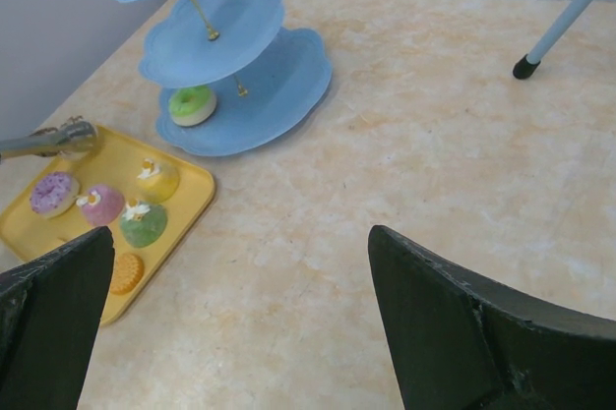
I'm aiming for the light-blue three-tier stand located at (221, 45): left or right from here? left
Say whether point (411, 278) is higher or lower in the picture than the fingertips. lower
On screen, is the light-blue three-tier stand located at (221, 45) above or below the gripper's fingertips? above
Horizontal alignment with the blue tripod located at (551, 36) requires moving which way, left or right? right
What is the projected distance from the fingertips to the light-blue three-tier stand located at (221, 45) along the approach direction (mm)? 378
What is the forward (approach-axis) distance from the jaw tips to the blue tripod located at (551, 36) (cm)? 28.4
